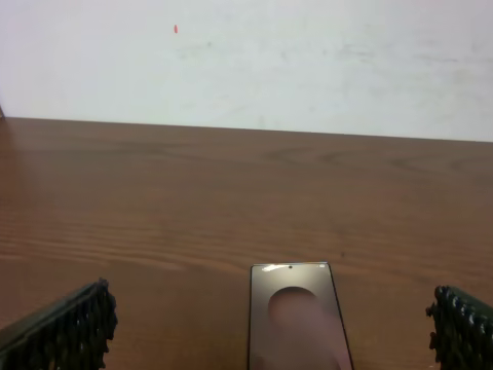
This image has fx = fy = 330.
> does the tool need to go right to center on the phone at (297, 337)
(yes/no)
yes
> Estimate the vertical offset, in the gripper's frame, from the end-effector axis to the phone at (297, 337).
down by 16 cm
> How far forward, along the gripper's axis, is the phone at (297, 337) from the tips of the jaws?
12 cm
